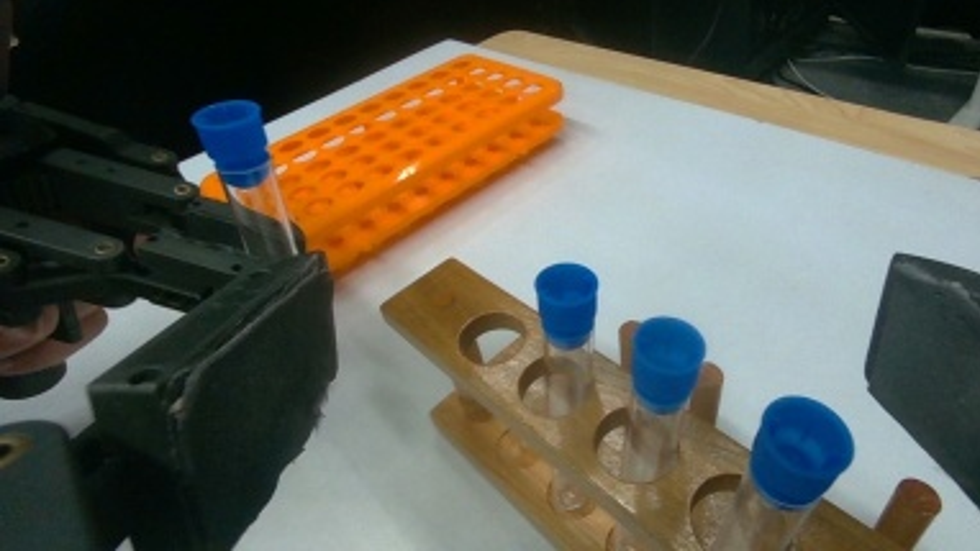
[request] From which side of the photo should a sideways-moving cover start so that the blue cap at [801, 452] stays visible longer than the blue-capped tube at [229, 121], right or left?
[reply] left
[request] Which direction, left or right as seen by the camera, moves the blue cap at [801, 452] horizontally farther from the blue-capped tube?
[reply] right
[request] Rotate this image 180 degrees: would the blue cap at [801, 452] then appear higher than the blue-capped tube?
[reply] yes
